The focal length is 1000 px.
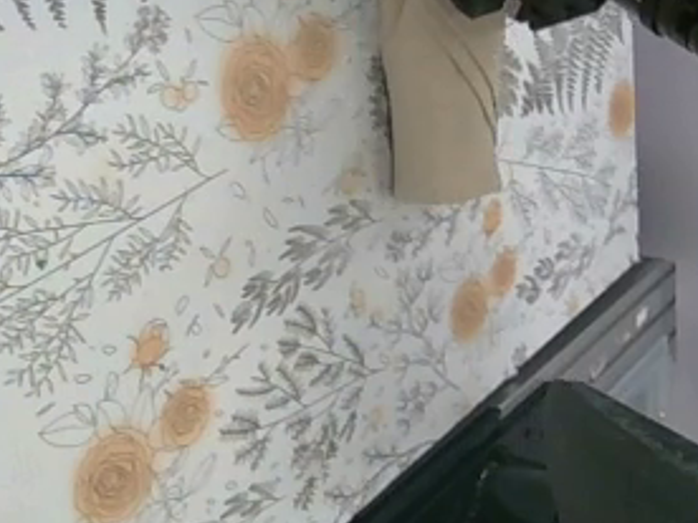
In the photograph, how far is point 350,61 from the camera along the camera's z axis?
1.541 ft

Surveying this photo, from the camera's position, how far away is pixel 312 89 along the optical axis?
0.451 metres

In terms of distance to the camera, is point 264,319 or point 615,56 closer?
point 264,319

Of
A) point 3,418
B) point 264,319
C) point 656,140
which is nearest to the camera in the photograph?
point 3,418

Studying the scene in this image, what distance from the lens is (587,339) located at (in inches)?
28.01

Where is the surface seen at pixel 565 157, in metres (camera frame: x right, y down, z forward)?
(0.138, -0.067, 0.654)

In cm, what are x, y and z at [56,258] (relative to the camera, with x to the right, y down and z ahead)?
(-10.6, -0.1, 35.4)

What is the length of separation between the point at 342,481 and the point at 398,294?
0.101 m

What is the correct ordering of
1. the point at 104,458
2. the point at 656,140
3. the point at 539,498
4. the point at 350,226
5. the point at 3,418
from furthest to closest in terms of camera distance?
the point at 656,140 > the point at 539,498 > the point at 350,226 > the point at 104,458 > the point at 3,418

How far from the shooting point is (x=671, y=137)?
0.759 m

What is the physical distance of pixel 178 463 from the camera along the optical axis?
16.44 inches

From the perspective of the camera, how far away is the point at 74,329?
364 mm

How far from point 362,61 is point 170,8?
0.122m

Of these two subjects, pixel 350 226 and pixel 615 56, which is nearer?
pixel 350 226

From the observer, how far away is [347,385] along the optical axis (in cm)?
50.4

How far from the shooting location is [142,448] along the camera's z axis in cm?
40.0

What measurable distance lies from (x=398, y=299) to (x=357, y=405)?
0.060 metres

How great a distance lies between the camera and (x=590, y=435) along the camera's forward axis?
130mm

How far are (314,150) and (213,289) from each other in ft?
0.279

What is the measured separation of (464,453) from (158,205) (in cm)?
28.6

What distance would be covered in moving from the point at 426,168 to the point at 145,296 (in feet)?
0.532

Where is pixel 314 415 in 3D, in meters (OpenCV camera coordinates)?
(-0.017, 0.076, 0.486)
